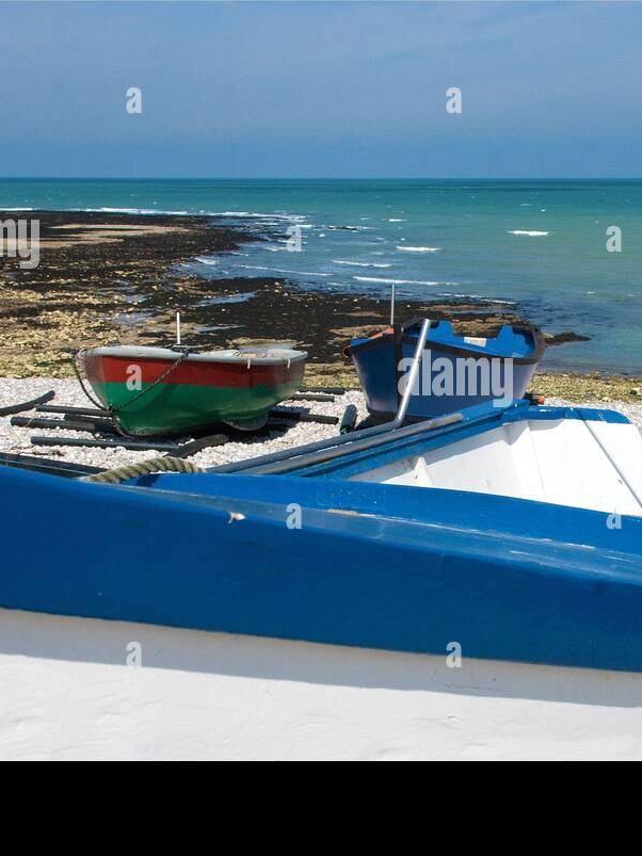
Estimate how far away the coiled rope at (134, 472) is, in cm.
310.7
